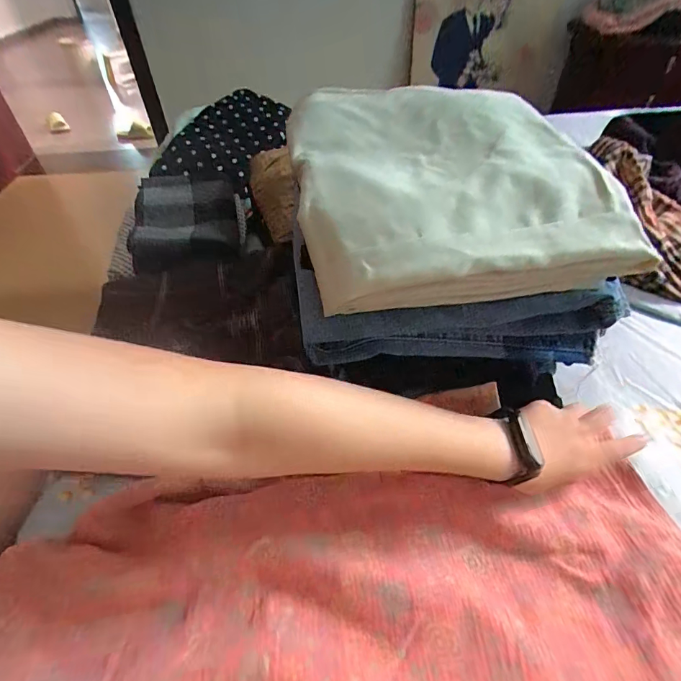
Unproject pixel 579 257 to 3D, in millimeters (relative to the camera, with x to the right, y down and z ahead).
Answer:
(156, -54, 267)

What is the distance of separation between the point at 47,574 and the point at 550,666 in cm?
38.2

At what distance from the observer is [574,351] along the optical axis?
0.359 meters

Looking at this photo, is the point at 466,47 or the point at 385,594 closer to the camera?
the point at 385,594

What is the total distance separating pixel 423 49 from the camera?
6.786ft

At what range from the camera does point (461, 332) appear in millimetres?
312

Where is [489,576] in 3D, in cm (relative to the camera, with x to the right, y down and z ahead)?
(11.9, 18.8, 32.6)

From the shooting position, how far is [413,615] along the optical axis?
0.983 feet

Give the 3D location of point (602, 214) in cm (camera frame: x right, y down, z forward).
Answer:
(18.0, -8.6, 28.1)

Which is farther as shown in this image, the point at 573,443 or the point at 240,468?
the point at 573,443

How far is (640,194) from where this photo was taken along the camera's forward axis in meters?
0.562

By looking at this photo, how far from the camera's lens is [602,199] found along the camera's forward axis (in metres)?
0.288

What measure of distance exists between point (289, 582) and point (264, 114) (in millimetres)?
829

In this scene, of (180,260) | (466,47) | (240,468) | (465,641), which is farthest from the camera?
(466,47)

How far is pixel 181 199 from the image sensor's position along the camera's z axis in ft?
2.121

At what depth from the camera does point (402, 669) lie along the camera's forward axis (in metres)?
0.285

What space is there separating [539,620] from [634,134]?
942mm

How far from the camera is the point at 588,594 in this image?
0.317 m

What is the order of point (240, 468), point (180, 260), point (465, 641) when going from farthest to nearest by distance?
point (180, 260) → point (465, 641) → point (240, 468)

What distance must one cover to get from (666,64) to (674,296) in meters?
1.518

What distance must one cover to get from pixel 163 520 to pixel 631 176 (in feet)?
2.370

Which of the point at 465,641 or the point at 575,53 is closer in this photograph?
the point at 465,641

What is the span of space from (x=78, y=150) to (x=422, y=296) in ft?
8.920
